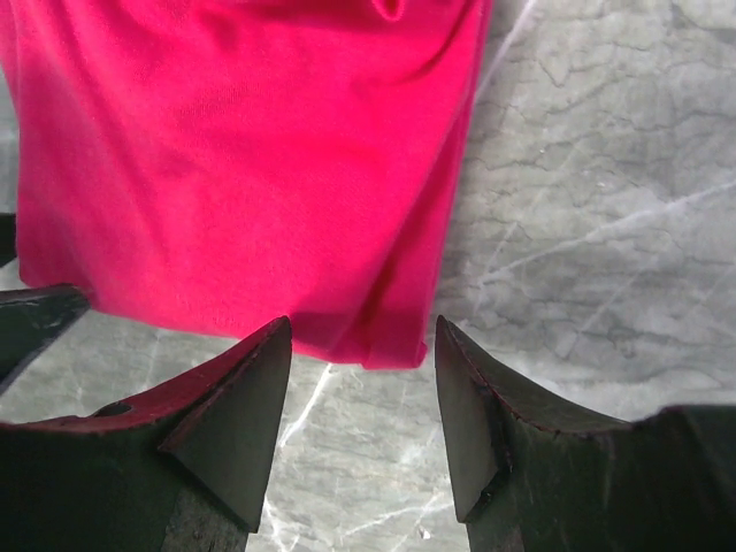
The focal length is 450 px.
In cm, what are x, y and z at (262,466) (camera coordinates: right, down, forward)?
(-2.9, 4.9, 11.5)

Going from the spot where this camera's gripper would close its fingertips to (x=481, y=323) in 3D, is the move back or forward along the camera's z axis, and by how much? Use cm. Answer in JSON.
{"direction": "forward", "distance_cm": 2.1}

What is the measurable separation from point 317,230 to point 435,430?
0.340ft

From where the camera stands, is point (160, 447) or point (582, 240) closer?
point (160, 447)

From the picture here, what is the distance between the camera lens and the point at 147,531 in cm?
6.5

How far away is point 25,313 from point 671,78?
21.7 cm

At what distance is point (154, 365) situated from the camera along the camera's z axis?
231 mm

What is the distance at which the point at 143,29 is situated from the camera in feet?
0.448

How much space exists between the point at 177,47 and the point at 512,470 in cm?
14.4

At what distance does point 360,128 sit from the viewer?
0.137 metres

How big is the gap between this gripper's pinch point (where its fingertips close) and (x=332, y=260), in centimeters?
2.5

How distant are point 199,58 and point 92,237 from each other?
81mm

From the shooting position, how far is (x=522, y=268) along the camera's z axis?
158mm

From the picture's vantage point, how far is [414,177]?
140 mm

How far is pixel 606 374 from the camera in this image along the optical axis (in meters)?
0.163

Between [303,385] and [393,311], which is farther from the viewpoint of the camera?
[303,385]

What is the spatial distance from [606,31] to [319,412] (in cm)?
18.2

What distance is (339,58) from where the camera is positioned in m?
0.129

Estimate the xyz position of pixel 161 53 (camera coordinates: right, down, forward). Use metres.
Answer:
(-0.066, -0.067, 0.137)

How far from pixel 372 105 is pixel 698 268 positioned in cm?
11.4

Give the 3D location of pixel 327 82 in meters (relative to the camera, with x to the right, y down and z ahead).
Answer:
(-0.015, -0.056, 0.132)

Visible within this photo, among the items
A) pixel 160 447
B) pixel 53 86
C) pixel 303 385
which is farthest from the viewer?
pixel 303 385

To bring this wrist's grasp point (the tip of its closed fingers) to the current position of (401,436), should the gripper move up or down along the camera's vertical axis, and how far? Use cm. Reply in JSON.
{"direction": "down", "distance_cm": 5.4}

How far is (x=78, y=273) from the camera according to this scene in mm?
175

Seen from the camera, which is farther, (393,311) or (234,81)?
(393,311)

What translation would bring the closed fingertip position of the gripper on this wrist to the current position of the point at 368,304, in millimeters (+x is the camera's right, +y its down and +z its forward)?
(2, -7, 14)

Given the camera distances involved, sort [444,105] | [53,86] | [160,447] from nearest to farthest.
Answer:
[160,447]
[444,105]
[53,86]
